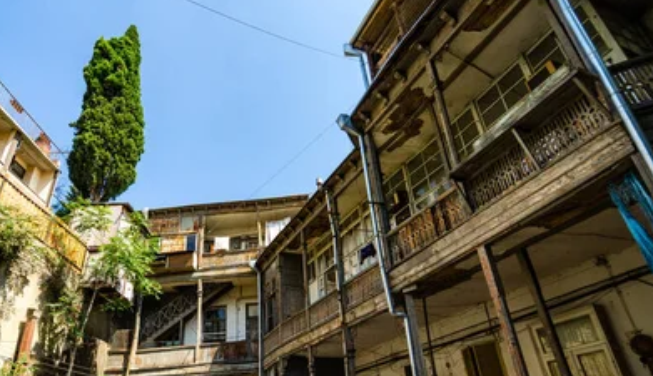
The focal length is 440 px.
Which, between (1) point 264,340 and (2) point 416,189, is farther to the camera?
(1) point 264,340

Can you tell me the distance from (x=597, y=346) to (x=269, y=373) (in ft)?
34.0

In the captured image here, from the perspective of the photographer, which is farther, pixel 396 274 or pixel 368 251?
pixel 368 251

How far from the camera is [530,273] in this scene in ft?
24.1

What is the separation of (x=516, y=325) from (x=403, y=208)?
152 inches

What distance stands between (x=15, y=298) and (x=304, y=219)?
9284 millimetres

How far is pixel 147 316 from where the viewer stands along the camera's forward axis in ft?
64.3

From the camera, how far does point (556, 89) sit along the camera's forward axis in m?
6.36

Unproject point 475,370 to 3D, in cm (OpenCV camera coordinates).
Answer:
(341, 427, 1061)

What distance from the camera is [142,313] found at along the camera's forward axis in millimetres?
19610

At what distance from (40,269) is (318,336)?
9500 millimetres

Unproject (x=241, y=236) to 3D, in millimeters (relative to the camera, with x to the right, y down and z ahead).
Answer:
(-4445, 2483, 21936)

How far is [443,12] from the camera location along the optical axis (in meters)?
8.51

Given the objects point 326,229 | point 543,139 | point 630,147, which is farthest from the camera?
point 326,229

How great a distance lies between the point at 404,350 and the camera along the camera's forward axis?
12.5m

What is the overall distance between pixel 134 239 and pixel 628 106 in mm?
15702

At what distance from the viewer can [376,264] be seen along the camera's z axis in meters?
10.2

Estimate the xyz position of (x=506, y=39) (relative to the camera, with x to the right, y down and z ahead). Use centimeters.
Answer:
(347, -291, 896)

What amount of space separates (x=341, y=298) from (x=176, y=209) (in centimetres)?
1287

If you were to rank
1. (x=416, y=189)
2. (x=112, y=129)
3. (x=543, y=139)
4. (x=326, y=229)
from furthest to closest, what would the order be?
(x=112, y=129), (x=326, y=229), (x=416, y=189), (x=543, y=139)

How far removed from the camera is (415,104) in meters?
10.0

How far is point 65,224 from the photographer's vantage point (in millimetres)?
15448

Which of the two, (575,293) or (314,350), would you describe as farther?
(314,350)
